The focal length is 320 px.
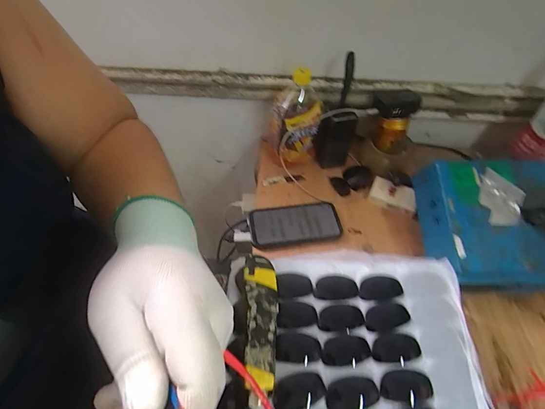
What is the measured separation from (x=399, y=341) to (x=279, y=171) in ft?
1.375

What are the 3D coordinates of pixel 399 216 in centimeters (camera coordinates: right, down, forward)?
(24.4, 2.4, 60.8)

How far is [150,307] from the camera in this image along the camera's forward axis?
165 mm

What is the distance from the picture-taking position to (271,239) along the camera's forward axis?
1.811ft

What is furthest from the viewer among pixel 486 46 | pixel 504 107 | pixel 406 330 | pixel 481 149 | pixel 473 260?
pixel 481 149

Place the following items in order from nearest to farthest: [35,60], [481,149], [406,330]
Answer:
[35,60] < [406,330] < [481,149]

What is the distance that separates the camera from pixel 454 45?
544 millimetres

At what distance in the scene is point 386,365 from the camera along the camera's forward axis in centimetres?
34.4

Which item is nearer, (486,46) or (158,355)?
(158,355)

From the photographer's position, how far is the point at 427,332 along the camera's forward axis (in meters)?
0.365

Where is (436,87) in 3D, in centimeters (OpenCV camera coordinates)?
(33.2, -23.7, 63.9)

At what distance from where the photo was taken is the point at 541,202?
509 millimetres

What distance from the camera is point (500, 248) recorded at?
457mm

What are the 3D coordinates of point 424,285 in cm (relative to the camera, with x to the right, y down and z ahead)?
(19.4, 10.3, 40.2)

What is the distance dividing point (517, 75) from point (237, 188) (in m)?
0.710

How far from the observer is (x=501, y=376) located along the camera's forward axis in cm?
44.6

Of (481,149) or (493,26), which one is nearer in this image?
(493,26)

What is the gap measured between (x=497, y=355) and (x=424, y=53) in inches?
19.70

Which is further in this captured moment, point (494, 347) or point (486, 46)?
point (486, 46)

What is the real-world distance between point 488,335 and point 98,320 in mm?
553

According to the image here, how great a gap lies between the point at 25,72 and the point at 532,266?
2.040 ft

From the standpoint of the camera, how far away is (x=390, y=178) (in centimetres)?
63.6

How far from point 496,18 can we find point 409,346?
0.475 meters
